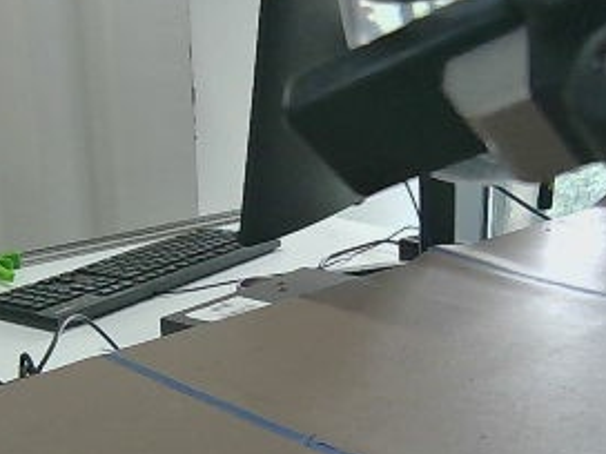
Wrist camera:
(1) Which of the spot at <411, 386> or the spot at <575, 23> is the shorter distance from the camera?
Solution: The spot at <575, 23>
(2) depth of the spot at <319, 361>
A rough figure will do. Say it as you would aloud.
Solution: Seventy-seven centimetres
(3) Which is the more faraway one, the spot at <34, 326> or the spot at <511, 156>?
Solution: The spot at <34, 326>
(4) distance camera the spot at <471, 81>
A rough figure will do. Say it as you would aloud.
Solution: Thirteen centimetres
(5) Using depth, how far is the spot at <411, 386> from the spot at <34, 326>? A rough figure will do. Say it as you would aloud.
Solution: Sixty centimetres
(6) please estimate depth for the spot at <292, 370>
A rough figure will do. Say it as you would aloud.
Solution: Seventy-five centimetres
